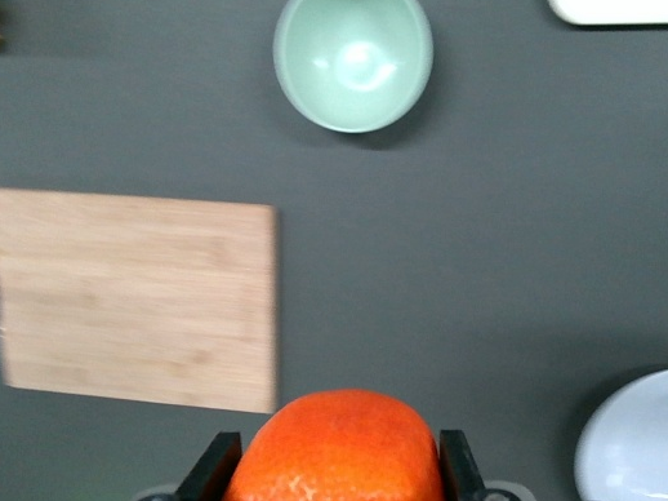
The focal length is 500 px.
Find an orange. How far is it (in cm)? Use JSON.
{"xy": [335, 487], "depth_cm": 11.9}
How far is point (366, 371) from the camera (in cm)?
57.0
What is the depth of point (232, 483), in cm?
12.8
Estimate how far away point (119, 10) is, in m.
0.504
